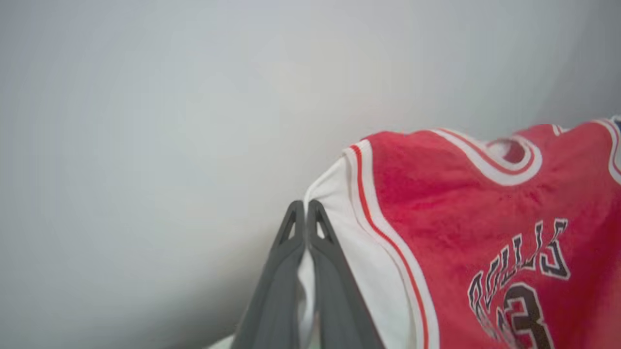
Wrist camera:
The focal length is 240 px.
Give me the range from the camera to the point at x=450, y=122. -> Looks like 30.0 centimetres.
